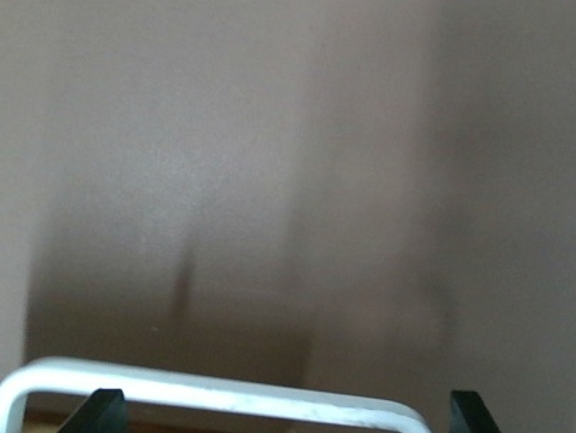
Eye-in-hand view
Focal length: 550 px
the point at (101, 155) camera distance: 34.4 cm
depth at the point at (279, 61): 33.2 cm
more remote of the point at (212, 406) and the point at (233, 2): The point at (233, 2)
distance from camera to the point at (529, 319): 34.5 cm
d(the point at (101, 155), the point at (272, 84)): 11.3 cm
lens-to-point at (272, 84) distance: 33.4 cm
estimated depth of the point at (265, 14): 32.8 cm
